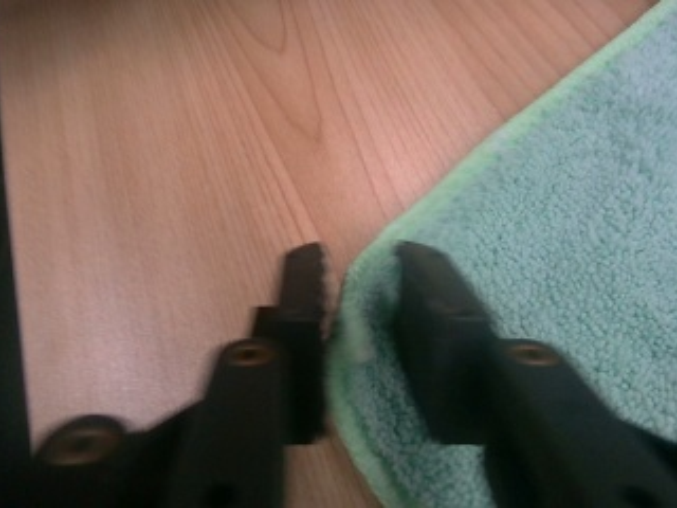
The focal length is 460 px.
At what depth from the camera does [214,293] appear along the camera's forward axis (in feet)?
0.411

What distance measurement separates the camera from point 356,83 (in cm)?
14.9

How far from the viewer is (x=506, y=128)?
14.0cm

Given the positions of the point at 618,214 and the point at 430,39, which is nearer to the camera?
the point at 618,214

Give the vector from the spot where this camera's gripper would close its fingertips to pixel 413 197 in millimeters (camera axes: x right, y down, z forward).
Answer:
(17, -22, 20)

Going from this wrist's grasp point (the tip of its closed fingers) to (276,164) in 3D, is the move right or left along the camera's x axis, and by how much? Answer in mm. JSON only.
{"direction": "left", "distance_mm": 24}

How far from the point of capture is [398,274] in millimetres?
93

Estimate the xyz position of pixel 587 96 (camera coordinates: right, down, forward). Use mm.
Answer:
(76, -48, 142)

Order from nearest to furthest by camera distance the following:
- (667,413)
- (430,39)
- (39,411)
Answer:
1. (667,413)
2. (39,411)
3. (430,39)

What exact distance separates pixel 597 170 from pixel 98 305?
5.74 inches

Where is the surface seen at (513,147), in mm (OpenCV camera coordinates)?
(51, -31, 137)

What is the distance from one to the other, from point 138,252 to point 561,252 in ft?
0.386

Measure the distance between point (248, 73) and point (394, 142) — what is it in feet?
0.185

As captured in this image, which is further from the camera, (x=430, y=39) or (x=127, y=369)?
(x=430, y=39)

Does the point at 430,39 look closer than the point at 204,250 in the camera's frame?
No

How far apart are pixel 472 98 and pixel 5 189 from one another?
5.98 inches

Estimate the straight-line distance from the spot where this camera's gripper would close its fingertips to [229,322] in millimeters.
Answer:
37

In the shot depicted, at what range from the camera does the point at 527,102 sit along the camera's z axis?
143mm

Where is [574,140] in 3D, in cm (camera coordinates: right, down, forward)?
(6.9, -3.3, 13.7)

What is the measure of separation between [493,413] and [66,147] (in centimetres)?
14.9

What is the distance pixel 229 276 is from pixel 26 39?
0.427 ft

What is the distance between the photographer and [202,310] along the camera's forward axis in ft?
0.406

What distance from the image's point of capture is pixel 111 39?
6.48 inches

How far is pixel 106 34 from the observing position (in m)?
0.165

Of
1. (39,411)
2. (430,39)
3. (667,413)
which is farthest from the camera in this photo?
(430,39)

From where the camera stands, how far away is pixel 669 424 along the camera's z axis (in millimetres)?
89

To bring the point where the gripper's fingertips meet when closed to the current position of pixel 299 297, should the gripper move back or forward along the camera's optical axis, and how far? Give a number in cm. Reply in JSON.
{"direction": "back", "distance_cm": 3.3}
